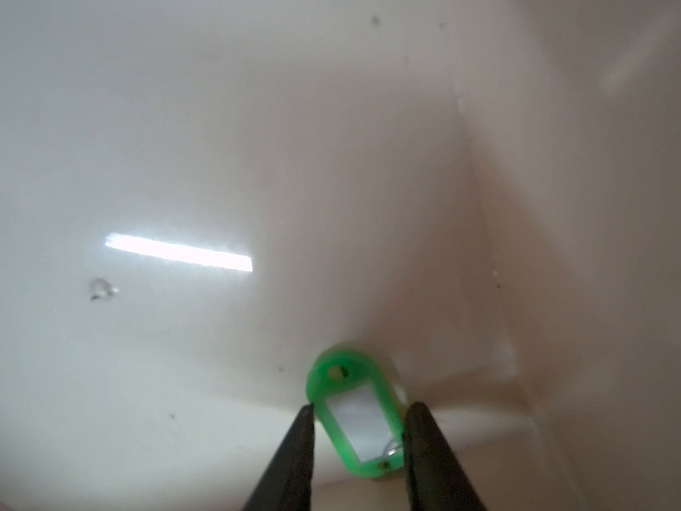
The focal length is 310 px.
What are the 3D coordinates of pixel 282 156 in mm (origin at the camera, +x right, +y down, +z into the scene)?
(-13, -21, 72)

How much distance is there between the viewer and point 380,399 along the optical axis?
94mm

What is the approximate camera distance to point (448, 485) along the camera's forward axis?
65 mm

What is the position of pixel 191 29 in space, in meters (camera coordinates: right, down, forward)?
(-0.030, -0.043, 0.065)

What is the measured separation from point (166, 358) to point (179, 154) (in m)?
0.054

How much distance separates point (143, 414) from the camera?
101 millimetres

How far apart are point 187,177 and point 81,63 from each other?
0.093ft

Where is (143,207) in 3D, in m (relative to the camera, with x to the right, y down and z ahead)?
(-0.046, -0.011, 0.078)

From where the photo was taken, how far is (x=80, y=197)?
0.078m

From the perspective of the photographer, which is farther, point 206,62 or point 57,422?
point 57,422

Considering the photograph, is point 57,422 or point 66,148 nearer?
point 66,148

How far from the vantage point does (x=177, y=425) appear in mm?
102

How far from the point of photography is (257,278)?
0.278 feet

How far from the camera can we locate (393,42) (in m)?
0.063

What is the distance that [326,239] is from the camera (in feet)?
0.267

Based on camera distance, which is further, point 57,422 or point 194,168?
point 57,422

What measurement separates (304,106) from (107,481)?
12.8 cm

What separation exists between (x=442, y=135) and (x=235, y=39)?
48 mm

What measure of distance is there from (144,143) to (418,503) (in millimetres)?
98

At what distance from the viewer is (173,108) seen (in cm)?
6.8

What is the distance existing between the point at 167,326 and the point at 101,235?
0.027 m
